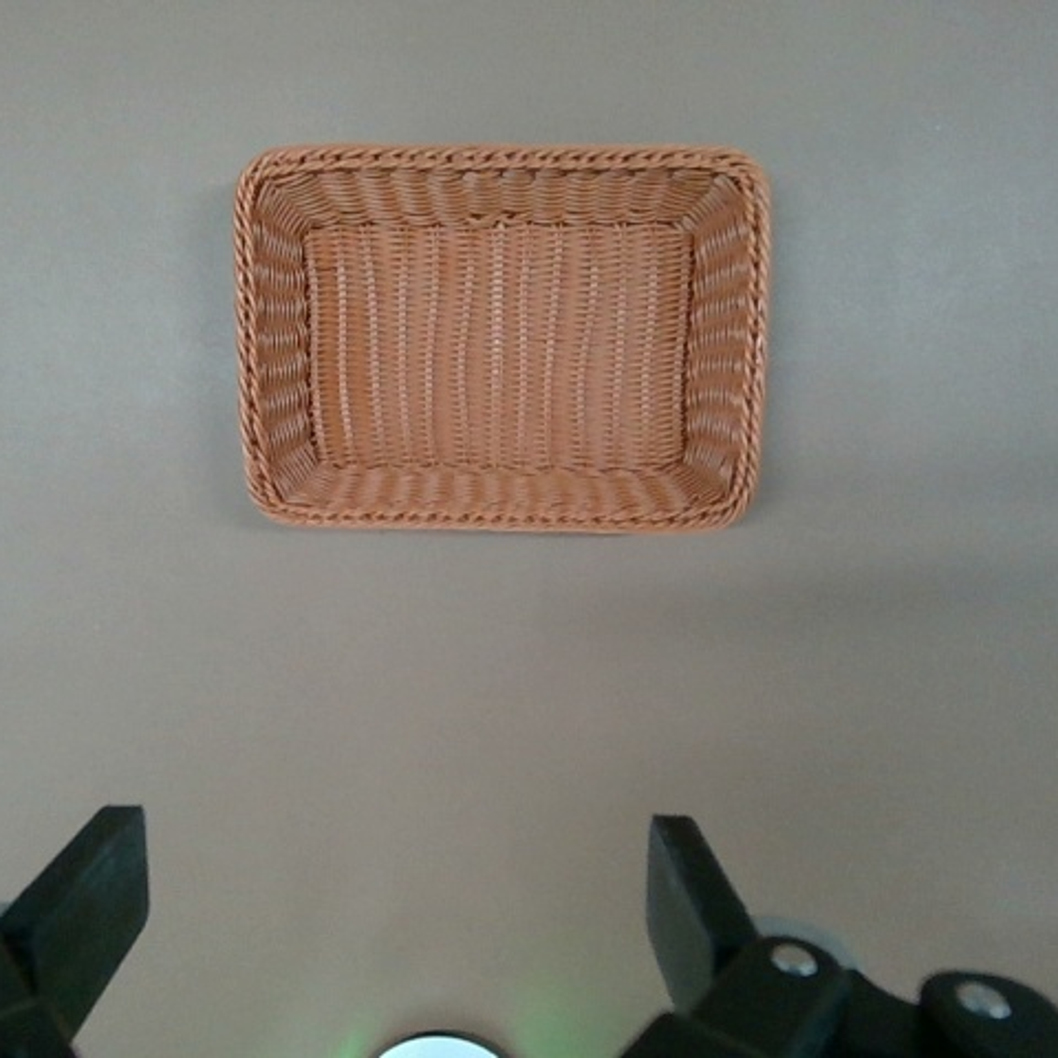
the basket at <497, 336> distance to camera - 24.1 inches
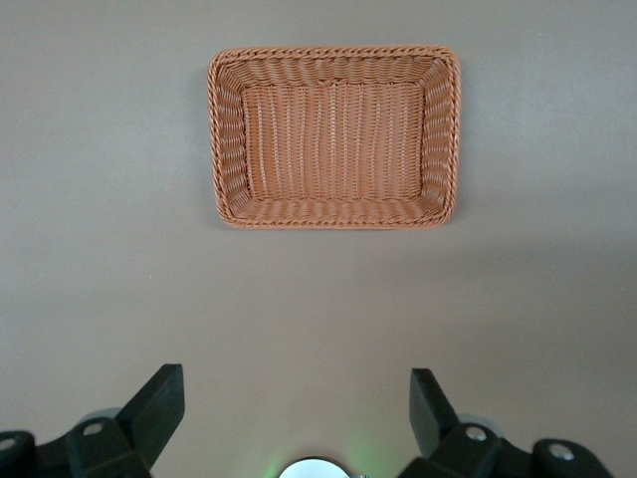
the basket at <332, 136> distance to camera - 23.2 inches
